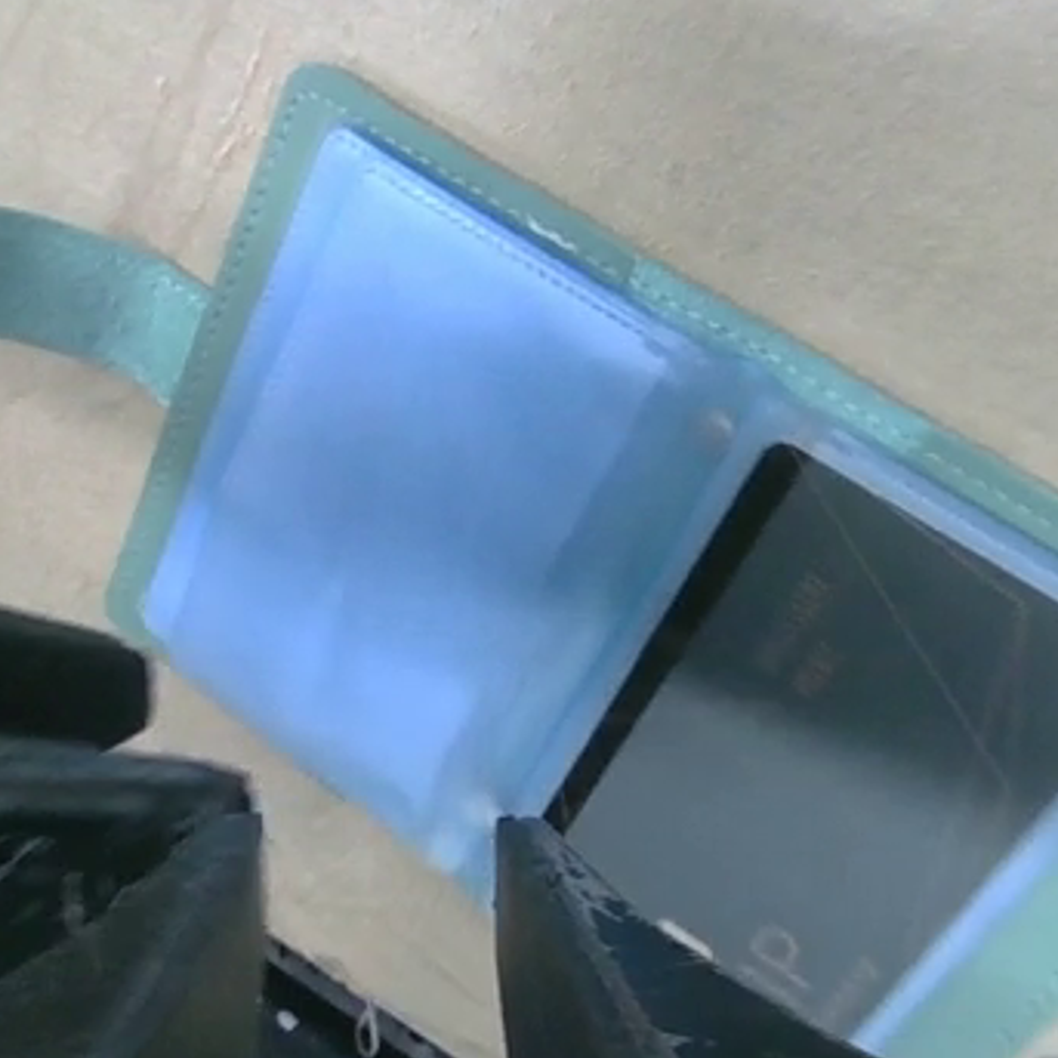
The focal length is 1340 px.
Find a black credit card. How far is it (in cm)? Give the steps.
Location: (871, 698)
Endpoints: (654, 635), (1008, 855)
Size in pixels = √((1008 − 654)² + (855 − 635)²) = 417 px
Actual size ≈ 5.5 cm
Depth = focal length × actual size / size in pixels = 1340 × 5.5 / 417 = 17.7 cm
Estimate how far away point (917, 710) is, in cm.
17.8
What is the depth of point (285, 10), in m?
0.194
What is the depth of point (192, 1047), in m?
0.093
